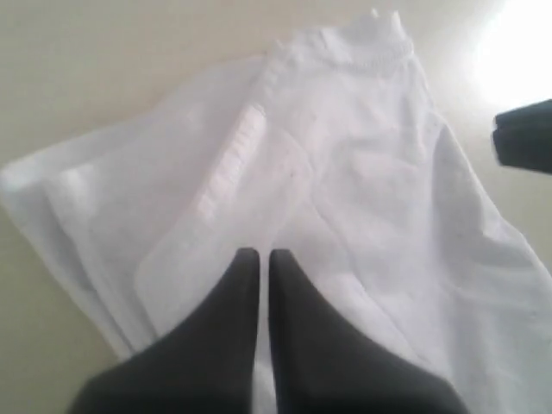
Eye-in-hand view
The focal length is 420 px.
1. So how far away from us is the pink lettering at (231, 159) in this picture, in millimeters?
210mm
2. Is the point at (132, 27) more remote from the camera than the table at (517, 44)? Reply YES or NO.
NO
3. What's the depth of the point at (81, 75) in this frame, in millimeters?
190mm
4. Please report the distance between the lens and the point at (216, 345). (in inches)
3.0in
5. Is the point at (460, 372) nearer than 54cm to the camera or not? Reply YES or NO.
YES
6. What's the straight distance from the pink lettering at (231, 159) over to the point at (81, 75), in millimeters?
76mm
